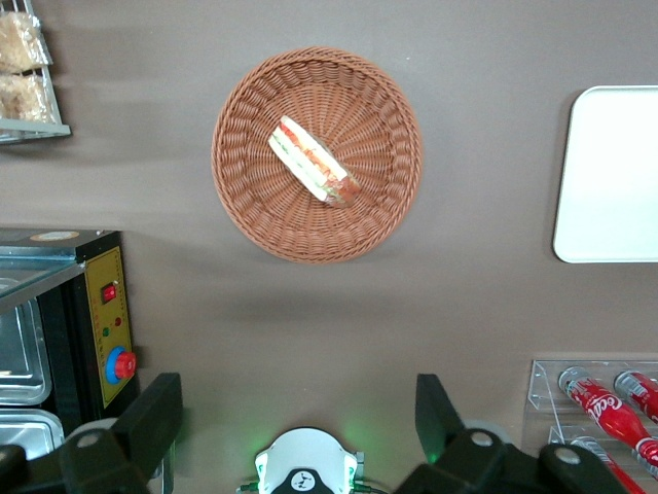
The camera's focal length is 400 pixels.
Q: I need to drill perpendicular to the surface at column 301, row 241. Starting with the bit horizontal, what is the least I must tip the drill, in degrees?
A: ~40 degrees
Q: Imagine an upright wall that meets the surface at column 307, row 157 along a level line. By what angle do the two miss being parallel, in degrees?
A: ~48 degrees
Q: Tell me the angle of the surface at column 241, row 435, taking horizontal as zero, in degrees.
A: ~0 degrees
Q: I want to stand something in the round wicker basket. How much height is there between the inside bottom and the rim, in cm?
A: ~4.4 cm
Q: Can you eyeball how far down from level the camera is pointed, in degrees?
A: ~76 degrees
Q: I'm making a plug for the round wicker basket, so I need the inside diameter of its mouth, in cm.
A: ~27.4 cm
